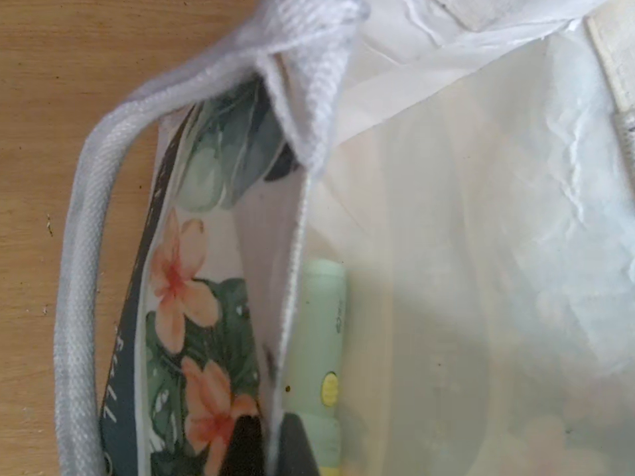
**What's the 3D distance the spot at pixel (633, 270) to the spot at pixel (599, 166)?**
43 mm.

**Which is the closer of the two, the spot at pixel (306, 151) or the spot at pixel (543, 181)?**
The spot at pixel (306, 151).

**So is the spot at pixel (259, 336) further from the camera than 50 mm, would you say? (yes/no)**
Yes.

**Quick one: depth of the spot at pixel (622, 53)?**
187 mm.

